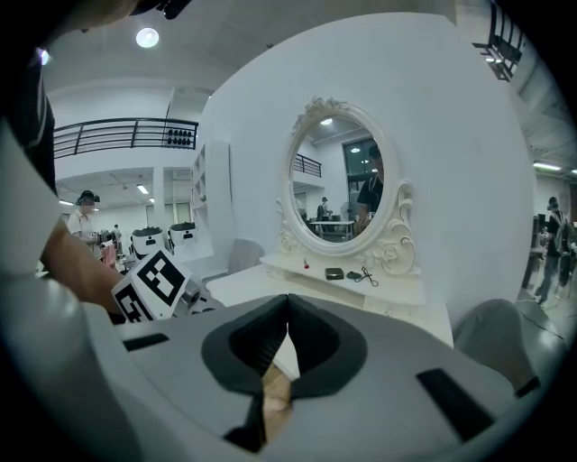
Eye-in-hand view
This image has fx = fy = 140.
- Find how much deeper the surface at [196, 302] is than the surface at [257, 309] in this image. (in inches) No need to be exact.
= 3
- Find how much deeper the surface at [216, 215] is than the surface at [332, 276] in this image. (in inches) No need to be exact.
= 30
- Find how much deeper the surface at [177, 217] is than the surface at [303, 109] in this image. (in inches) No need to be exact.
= 111
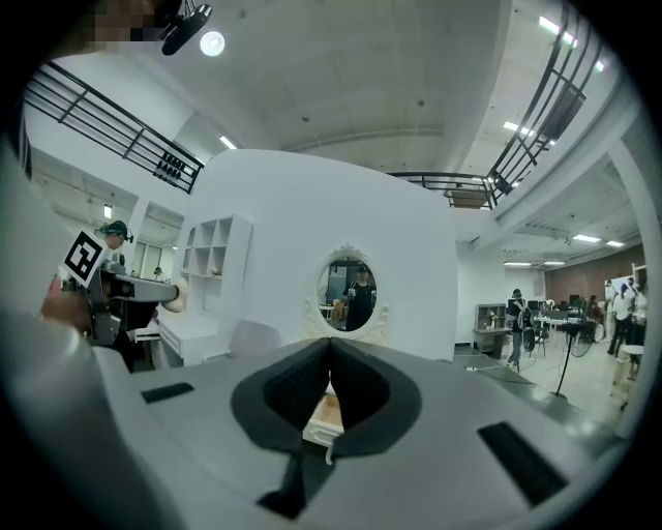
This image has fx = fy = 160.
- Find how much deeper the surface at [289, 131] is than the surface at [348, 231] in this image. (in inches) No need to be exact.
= 113
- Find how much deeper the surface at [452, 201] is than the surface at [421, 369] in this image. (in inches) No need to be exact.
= 99
